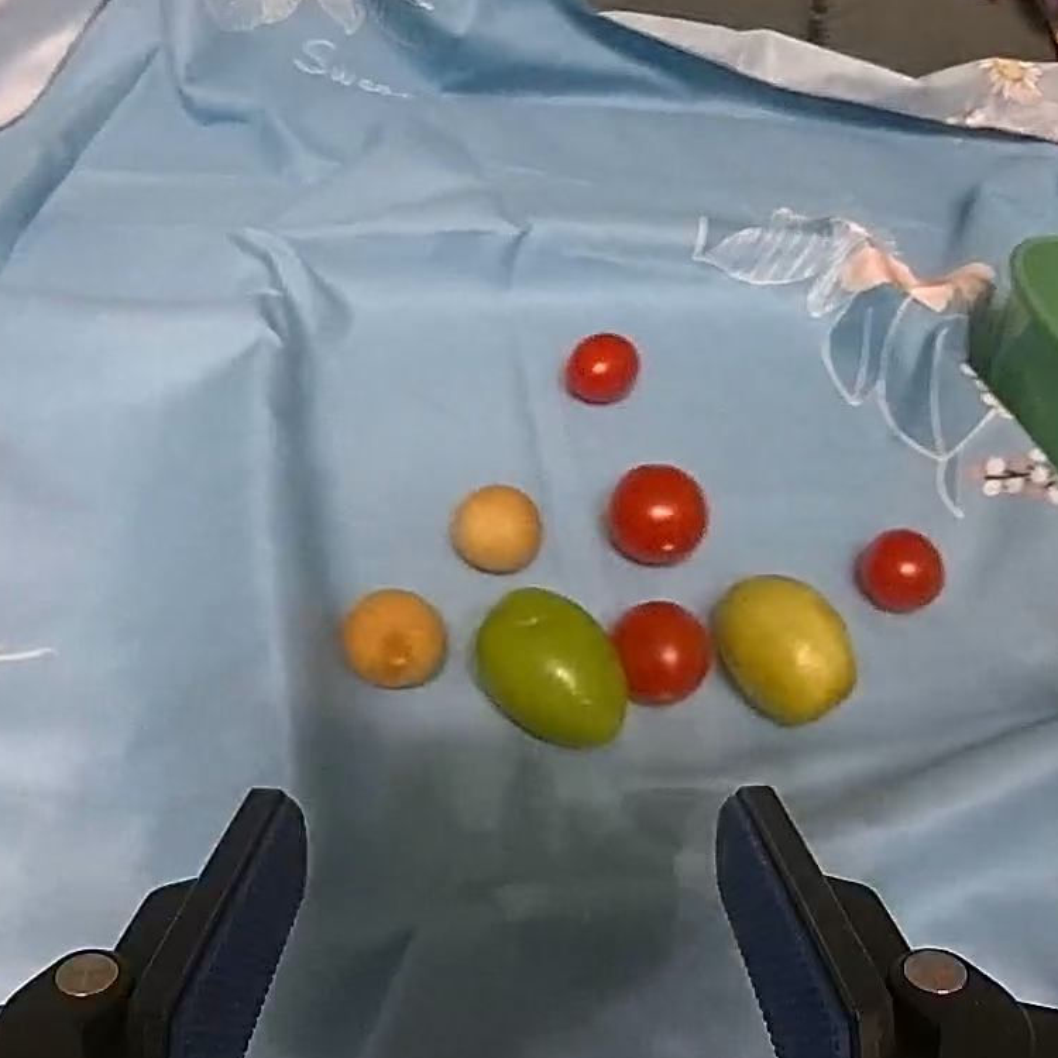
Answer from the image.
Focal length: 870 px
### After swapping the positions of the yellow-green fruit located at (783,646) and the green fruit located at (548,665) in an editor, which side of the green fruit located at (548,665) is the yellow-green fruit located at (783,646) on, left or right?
left

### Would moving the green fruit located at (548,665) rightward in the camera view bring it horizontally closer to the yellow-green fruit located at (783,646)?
yes

